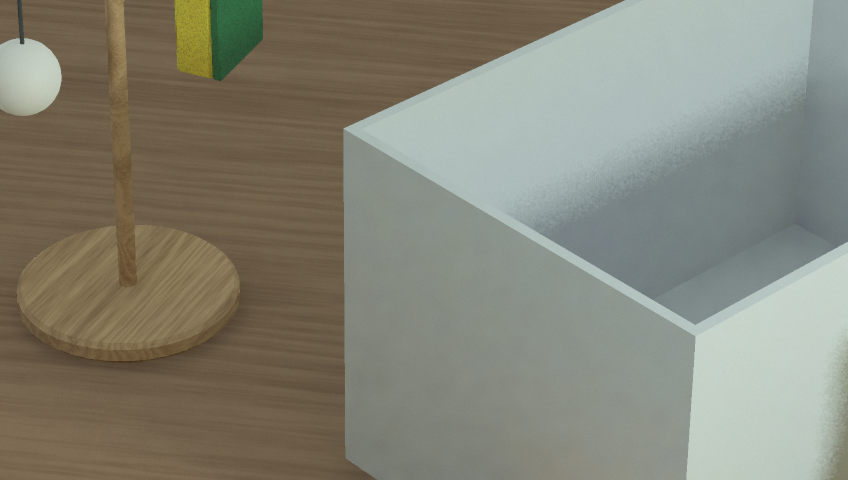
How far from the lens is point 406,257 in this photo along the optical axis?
1728mm

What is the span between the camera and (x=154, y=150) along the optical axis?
212.8cm

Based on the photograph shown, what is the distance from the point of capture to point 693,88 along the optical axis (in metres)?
1.919

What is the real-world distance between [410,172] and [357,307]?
0.379ft

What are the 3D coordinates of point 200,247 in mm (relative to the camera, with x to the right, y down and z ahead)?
(-139, 5, 2005)

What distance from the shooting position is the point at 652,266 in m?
1.966

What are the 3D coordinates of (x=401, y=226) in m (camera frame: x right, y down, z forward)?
(-0.012, -0.007, 1.721)

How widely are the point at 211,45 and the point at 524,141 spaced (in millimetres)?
229

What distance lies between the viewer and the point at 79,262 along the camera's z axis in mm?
1990

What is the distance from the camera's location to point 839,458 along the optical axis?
1710 millimetres

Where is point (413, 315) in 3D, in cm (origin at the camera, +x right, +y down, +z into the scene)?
(-0.6, 4.1, 174.3)

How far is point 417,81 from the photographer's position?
220.6 centimetres

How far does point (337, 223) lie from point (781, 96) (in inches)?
11.57

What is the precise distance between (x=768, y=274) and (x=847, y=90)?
0.412 feet

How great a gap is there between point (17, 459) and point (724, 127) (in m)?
0.471

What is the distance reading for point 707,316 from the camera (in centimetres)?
196.6

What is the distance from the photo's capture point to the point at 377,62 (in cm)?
222.7

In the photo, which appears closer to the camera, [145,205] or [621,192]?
[621,192]

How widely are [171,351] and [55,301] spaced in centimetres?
8.3
